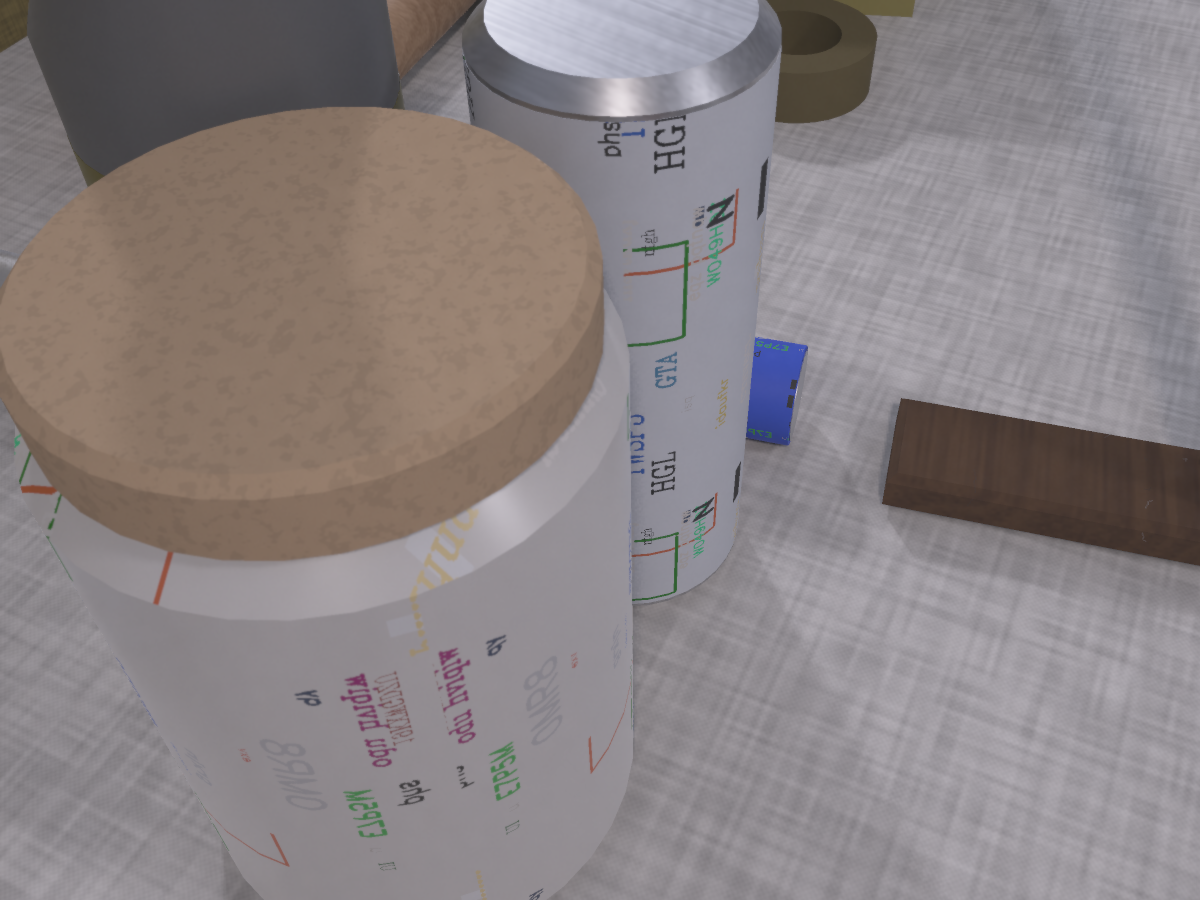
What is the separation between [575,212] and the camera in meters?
0.163

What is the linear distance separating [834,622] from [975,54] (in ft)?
0.877

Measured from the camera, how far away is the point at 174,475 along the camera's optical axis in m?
0.132

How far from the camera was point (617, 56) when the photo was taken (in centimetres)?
18.4

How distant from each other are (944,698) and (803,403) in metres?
0.093

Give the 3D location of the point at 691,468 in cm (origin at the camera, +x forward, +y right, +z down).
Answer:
(24.2, 1.9, 0.4)

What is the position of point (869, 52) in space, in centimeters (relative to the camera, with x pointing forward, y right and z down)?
(40.9, 9.2, -13.6)

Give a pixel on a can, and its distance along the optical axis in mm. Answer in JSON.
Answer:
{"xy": [664, 223], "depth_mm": 195}

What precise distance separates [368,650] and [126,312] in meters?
0.053

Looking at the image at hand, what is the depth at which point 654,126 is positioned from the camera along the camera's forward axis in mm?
182

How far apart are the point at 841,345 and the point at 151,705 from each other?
220mm

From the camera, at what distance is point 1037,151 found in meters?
0.399

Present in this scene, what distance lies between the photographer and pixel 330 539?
0.138 meters

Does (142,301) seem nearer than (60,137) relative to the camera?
Yes

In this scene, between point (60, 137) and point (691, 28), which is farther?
point (60, 137)

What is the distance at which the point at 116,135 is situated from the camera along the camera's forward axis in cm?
19.2

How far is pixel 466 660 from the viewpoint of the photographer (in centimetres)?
15.8

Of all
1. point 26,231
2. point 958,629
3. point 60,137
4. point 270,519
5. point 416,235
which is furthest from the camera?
point 60,137
